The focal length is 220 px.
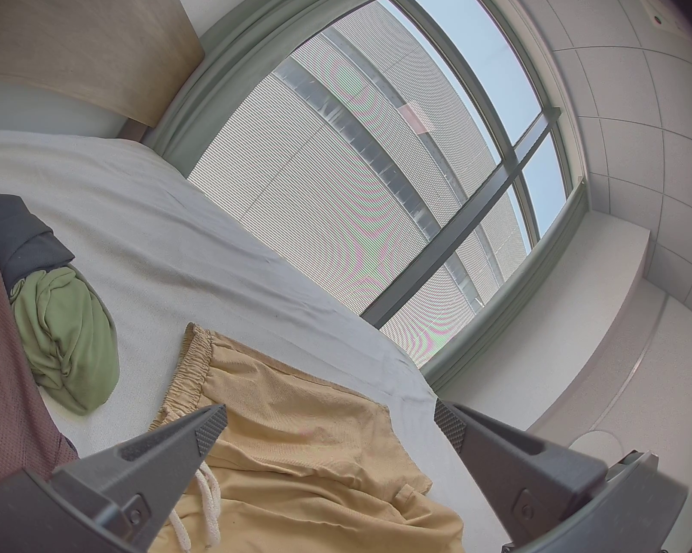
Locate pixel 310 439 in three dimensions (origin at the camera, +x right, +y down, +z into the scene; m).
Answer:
(-0.041, 0.203, 0.233)

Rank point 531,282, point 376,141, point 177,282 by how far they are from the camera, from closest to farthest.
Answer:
point 177,282, point 376,141, point 531,282

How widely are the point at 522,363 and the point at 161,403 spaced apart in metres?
2.281

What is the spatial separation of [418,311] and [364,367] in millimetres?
1004

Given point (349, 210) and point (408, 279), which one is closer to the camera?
point (349, 210)

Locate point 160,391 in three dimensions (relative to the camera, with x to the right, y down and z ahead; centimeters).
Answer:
(-18.1, 11.0, 15.6)

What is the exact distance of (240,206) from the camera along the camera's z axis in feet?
3.335

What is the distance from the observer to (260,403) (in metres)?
0.214

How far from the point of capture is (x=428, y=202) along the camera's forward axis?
1.389 metres

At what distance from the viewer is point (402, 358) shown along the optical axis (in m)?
1.259

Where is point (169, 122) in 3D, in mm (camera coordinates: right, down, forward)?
(-717, -667, 656)

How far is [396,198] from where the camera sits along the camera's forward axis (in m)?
1.302

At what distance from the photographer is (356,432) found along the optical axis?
0.319 m

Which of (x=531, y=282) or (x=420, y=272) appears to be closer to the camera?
(x=420, y=272)

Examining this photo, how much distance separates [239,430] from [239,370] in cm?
7.1

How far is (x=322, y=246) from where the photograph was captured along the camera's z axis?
1257mm

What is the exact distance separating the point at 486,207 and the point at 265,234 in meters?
1.437

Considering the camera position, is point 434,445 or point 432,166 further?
point 432,166

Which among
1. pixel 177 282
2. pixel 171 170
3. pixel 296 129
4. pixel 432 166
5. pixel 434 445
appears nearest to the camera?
pixel 177 282

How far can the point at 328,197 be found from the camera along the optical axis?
1162 mm

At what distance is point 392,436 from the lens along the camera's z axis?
1.359 ft

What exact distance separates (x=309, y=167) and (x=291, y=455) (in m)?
1.166

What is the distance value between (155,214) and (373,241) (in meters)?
1.138
